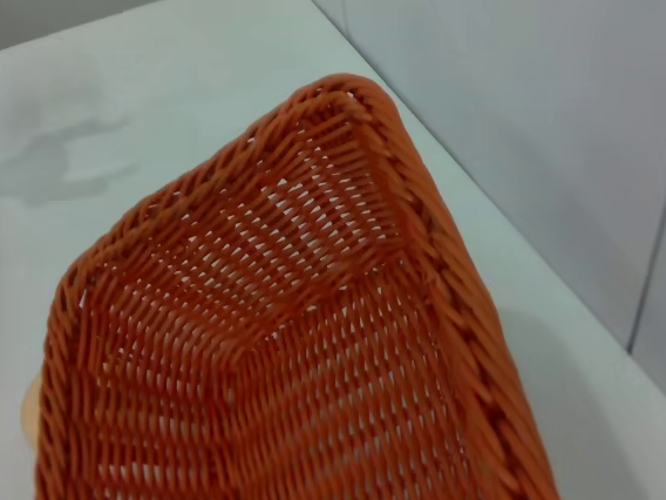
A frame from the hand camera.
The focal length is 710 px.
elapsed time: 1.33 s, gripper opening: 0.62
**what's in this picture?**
an orange-brown woven basket sits on a white surface next to a pale wall, with a bit of something round and tan peeking out at the left.

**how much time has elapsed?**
1.33 s

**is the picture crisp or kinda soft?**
a bit soft and grainy

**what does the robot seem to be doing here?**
it's hard to say, but the camera is hovering over an empty woven basket.

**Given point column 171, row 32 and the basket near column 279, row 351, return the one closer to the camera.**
basket near column 279, row 351

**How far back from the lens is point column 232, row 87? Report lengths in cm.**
60.7

